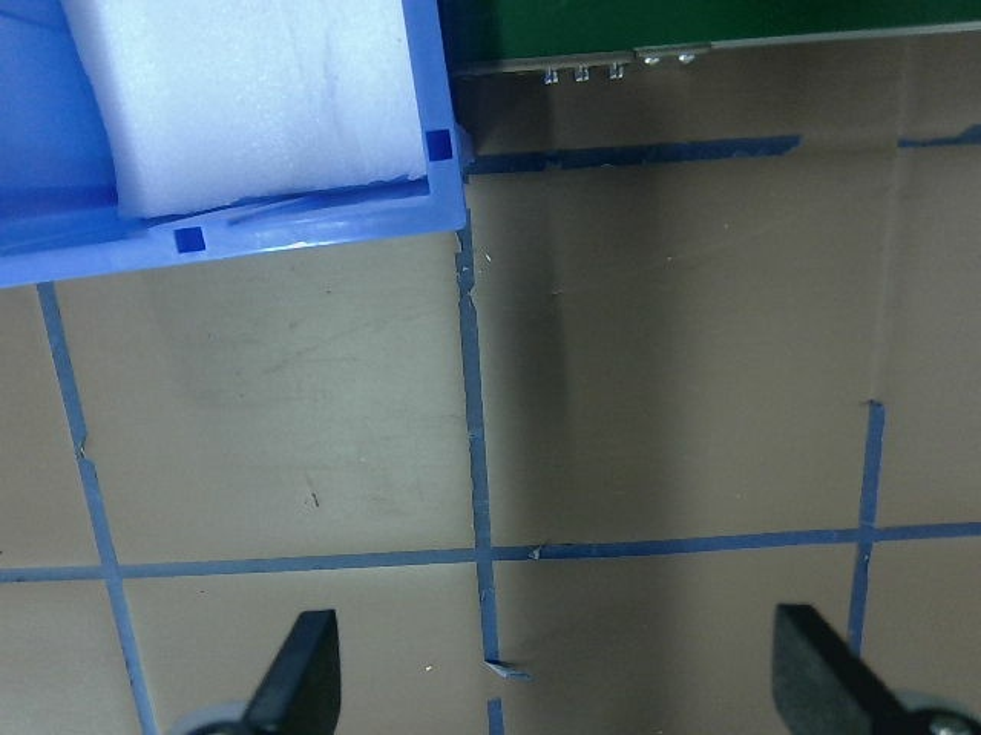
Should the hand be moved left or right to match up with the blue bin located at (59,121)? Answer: Left.
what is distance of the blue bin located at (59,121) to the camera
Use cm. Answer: About 32.8 cm.
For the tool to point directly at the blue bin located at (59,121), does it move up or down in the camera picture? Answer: Up.
